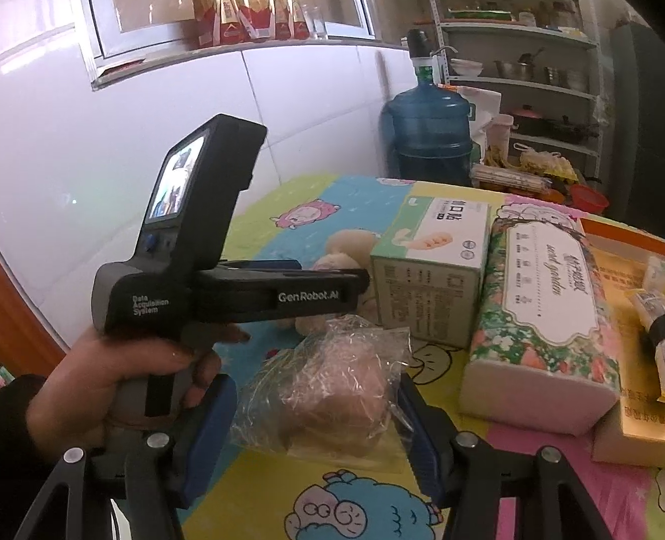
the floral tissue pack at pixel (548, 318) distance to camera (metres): 0.121
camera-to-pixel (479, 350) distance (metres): 0.125
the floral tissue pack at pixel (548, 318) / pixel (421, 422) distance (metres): 0.091
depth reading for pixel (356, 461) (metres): 0.094
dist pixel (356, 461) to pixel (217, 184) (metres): 0.126
